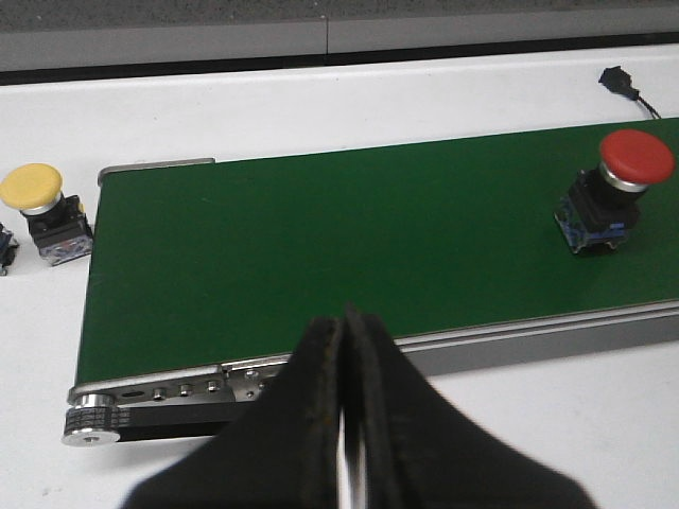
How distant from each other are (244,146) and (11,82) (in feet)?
0.808

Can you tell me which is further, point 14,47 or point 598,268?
point 14,47

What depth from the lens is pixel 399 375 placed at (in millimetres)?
86

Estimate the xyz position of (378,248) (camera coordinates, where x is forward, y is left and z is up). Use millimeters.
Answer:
(333, -24, -11)

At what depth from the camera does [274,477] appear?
61mm

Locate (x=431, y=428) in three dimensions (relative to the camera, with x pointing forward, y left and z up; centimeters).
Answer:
(7.1, -1.2, -2.7)

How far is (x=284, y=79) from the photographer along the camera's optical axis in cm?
53.0

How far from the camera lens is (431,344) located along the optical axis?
305 mm

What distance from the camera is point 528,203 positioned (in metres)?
0.358

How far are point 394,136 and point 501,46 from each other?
0.591 feet

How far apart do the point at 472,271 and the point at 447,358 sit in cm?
6.0

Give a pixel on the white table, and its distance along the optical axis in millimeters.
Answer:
[319,106], 509 millimeters

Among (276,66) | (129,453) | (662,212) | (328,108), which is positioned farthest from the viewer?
(276,66)

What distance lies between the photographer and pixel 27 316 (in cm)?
37.1

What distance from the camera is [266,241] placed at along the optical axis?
1.095 ft

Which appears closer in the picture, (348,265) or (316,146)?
(348,265)

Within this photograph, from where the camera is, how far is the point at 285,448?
0.221 ft

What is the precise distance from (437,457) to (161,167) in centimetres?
33.8
